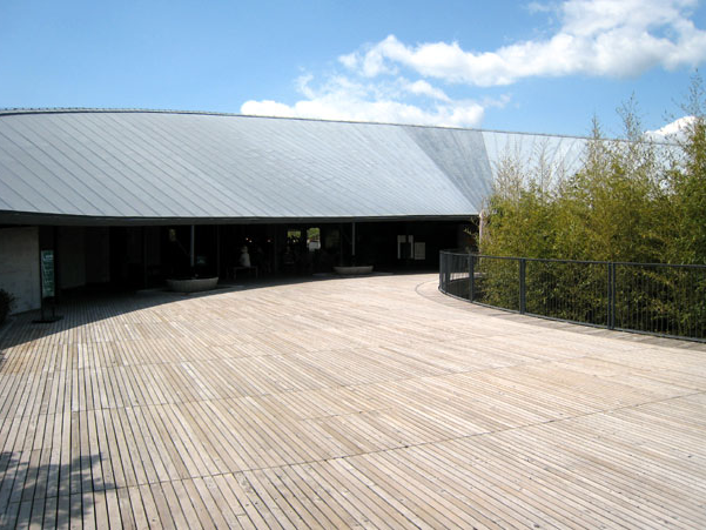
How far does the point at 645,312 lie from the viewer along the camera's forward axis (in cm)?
942

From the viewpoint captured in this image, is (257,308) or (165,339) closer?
(165,339)

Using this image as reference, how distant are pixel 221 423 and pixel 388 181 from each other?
62.1 ft

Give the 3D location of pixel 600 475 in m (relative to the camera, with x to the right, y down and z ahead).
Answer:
(1.71, 1.45, 4.11)

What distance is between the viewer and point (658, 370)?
7.00m

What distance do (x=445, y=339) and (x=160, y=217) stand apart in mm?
8955

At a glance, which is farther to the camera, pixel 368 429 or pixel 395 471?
pixel 368 429

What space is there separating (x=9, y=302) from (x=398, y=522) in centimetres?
1085

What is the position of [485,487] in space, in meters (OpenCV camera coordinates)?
(0.88, 1.47, 3.95)

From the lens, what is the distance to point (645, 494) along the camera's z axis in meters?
3.81

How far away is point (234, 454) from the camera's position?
14.9ft

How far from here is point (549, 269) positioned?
36.0 feet

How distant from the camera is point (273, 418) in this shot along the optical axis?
5.40 metres

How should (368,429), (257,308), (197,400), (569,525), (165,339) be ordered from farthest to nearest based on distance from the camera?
(257,308), (165,339), (197,400), (368,429), (569,525)

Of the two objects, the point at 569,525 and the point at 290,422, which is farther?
the point at 290,422

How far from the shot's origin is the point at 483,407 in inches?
224

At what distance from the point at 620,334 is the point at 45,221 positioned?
1052cm

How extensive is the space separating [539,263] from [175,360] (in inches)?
268

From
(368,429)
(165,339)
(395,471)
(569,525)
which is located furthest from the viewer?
(165,339)

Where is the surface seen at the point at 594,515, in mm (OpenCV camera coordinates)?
(1440, 1489, 3542)

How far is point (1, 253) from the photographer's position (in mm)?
12236

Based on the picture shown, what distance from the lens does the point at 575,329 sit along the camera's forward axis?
9812mm

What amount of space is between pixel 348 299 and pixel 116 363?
24.1 ft
